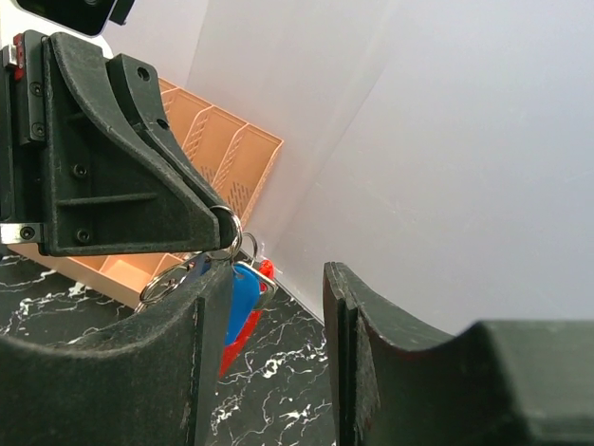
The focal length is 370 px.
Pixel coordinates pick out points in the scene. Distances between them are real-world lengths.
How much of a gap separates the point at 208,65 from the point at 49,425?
3.037 feet

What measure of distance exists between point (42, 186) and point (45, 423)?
16.4cm

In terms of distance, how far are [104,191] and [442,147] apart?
58.5 cm

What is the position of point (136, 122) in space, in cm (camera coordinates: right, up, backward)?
(-7.9, 4.9, -18.2)

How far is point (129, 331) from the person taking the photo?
0.243 feet

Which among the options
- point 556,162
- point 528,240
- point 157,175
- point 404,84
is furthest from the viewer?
point 404,84

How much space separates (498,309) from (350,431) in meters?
0.649

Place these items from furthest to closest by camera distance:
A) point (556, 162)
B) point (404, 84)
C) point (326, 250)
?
1. point (326, 250)
2. point (404, 84)
3. point (556, 162)

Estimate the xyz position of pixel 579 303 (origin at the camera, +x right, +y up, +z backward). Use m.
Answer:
(0.436, -0.124, -0.568)

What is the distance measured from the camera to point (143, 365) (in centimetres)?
6.4

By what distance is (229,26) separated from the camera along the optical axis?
81.1 centimetres

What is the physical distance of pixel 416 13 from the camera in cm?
61.8

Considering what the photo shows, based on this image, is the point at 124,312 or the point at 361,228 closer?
the point at 124,312

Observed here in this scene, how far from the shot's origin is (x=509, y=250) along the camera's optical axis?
0.611 metres

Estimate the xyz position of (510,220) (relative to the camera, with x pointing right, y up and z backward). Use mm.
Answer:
(348, 4, -601)

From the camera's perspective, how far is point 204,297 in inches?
3.96

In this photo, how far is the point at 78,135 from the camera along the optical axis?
0.567 ft

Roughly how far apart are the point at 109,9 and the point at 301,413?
59.4 centimetres

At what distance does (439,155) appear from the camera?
0.641 metres

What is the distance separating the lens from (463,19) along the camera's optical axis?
585mm

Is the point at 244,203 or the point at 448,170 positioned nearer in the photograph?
the point at 448,170

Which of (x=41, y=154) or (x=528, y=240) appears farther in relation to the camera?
(x=528, y=240)

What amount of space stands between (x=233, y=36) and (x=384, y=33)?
0.341 m
